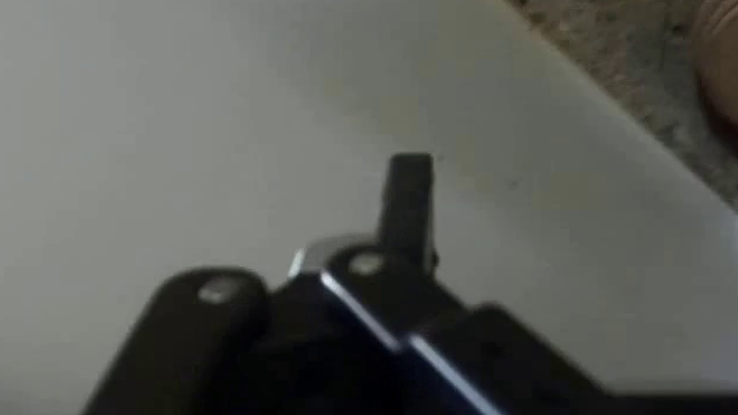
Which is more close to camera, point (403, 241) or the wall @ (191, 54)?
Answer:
Point (403, 241)
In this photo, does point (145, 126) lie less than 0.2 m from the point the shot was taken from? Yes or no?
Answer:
No
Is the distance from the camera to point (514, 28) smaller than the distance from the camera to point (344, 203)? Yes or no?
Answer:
No
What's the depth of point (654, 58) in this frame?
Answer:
0.723 m
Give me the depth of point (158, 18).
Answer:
0.435 m
